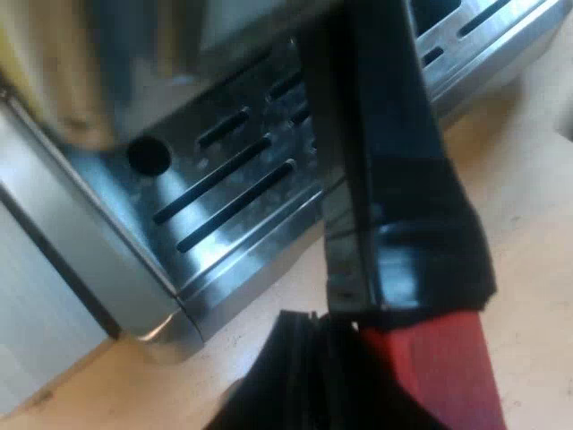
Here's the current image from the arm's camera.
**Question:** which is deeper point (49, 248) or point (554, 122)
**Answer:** point (554, 122)

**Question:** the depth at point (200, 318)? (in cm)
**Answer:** 23.1

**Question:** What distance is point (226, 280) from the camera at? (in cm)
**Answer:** 23.3

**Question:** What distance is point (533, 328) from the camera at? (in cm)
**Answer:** 32.3

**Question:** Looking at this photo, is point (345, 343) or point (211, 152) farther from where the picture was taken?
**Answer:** point (211, 152)

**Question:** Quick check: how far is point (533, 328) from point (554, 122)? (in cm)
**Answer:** 14.2

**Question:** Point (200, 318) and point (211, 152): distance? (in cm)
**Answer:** 7.3

